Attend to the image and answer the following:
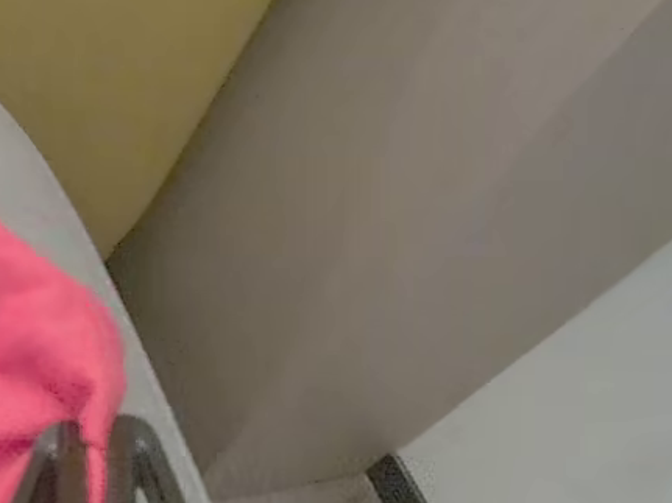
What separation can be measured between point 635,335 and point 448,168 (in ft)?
0.992

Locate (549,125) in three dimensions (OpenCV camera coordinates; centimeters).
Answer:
(9.9, -5.9, 44.2)

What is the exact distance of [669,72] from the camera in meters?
0.458

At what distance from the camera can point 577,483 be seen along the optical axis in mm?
721

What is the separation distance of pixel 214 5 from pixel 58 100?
0.109 meters

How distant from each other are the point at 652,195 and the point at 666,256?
12.0 centimetres

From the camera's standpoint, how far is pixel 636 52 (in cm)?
42.8

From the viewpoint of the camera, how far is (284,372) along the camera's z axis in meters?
0.557

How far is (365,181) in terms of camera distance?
51.3 cm

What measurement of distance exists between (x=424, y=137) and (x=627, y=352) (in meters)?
0.315

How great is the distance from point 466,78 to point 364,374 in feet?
0.728

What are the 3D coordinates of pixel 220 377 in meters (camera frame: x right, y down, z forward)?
(-0.086, 0.097, 0.601)

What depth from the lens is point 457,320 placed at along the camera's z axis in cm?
59.1

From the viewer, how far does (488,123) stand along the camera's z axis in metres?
0.462

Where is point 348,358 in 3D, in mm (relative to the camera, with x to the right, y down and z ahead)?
(9, 75, 559)

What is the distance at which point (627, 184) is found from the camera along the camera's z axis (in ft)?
1.776

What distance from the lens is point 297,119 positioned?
0.551 meters
